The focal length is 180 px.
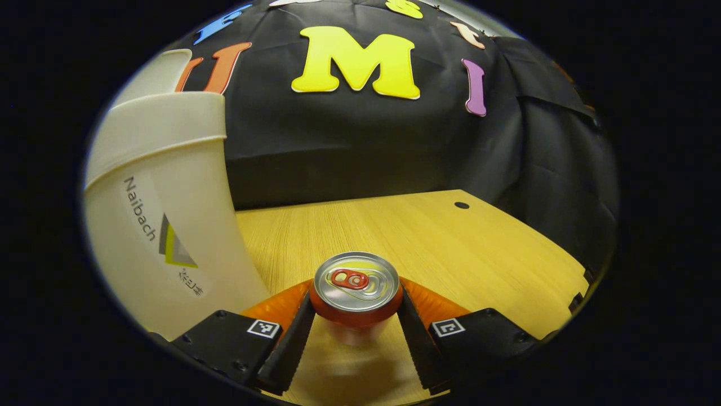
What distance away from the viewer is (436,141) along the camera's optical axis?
0.465 meters

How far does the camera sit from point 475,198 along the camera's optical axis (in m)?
0.569

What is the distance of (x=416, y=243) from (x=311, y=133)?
36.1 cm

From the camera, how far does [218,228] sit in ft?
0.355

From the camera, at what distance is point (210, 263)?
0.095m

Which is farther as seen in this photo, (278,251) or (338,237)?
(338,237)

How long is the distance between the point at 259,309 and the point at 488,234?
494mm

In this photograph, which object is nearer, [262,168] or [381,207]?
[262,168]

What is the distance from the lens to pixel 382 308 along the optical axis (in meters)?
0.099

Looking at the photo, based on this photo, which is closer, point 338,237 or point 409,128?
point 338,237

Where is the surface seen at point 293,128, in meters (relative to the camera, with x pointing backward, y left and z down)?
(-0.352, 0.149, -0.199)

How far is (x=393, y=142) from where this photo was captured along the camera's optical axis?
436mm

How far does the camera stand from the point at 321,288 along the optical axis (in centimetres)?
10.8

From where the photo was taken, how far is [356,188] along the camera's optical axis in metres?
0.496

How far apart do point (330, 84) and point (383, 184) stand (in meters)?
0.339

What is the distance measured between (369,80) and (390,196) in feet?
1.263

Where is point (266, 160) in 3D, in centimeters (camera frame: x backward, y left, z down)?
(-37.2, 21.9, -12.3)
